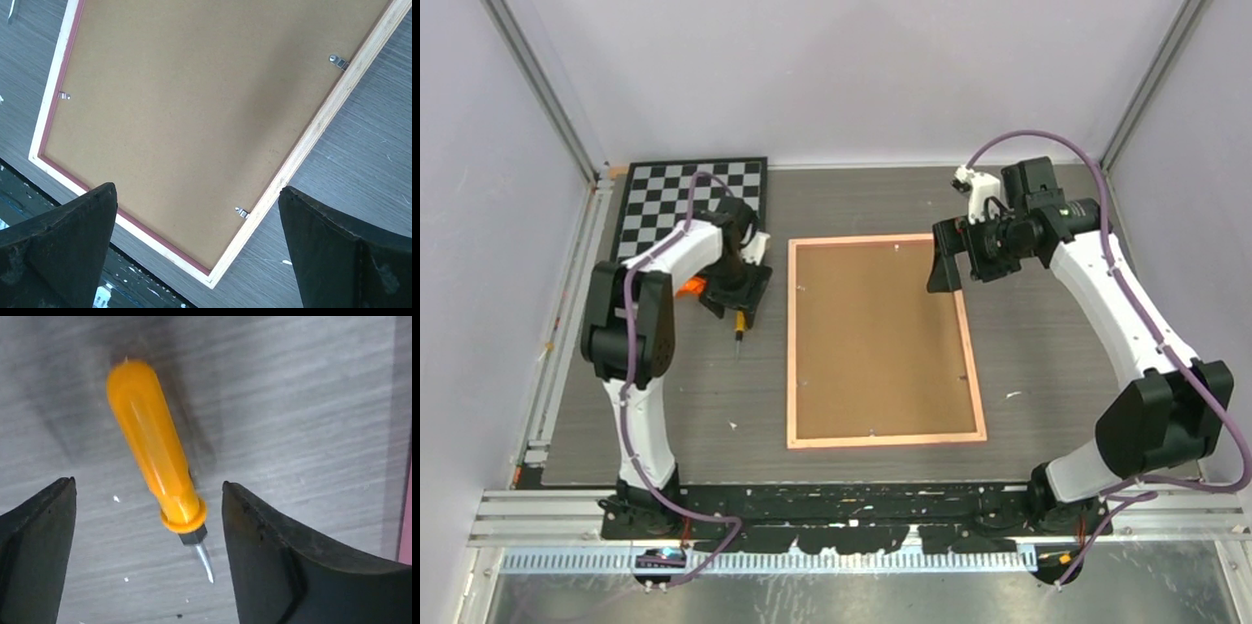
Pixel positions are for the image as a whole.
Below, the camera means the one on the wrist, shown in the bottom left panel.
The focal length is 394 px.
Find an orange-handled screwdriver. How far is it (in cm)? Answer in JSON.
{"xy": [154, 449], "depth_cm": 13.3}
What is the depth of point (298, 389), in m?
0.133
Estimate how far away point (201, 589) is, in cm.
23.4
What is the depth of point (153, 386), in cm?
12.3
